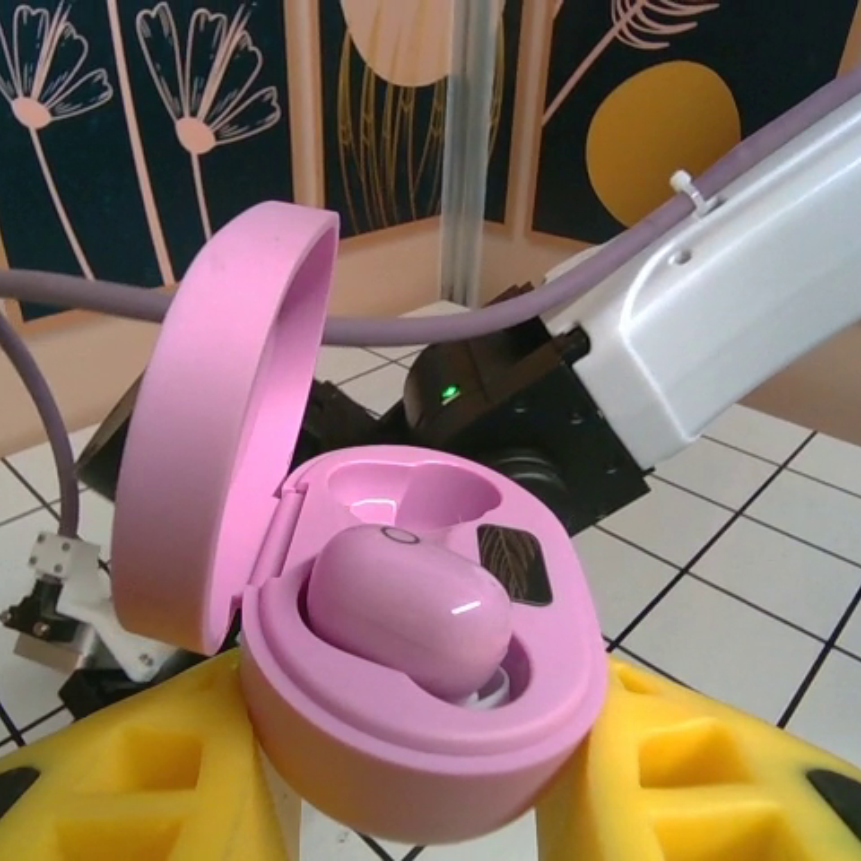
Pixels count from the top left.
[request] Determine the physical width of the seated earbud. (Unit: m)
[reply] That'd be about 0.013 m.
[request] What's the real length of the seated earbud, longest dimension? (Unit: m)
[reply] About 0.021 m.
